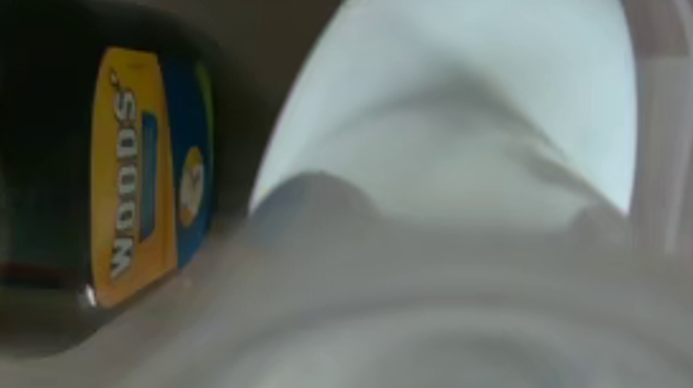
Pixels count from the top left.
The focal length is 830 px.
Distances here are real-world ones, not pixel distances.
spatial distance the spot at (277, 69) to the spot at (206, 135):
2 cm
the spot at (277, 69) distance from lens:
17 cm
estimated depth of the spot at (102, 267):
11 cm
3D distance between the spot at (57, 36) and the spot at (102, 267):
3 cm
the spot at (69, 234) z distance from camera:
10 cm
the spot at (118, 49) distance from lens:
11 cm
